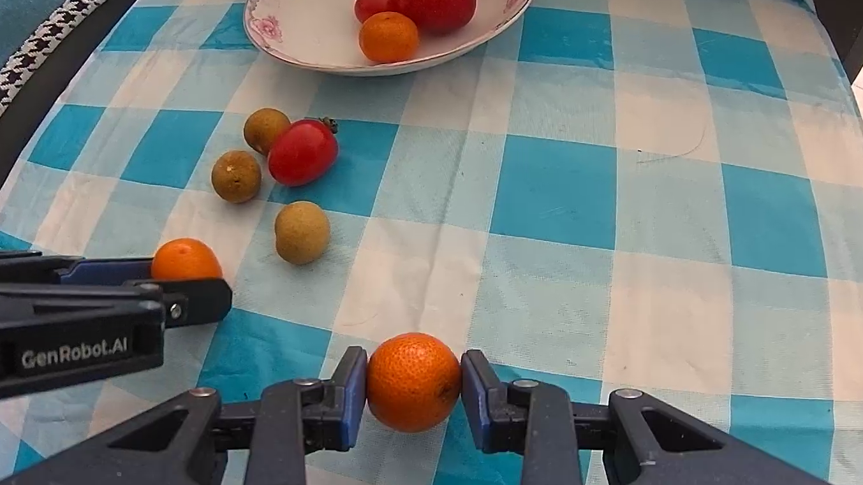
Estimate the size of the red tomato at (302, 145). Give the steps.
Actual size ≈ 3.2 cm
Opposite edges: (302, 119), (302, 184)
Apparent size = 184 − 119 = 65 px
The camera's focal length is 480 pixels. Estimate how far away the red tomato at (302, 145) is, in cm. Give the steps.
Distance from the camera = focal length × actual size ÷ apparent size = 480 × 3.2 ÷ 65 = 23.6 cm
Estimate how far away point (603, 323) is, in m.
0.180
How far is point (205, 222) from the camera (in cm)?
23.4
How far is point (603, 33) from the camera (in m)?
0.255
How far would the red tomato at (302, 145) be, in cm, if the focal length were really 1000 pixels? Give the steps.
Distance from the camera = focal length × actual size ÷ apparent size = 1000 × 3.2 ÷ 65 = 49.2 cm
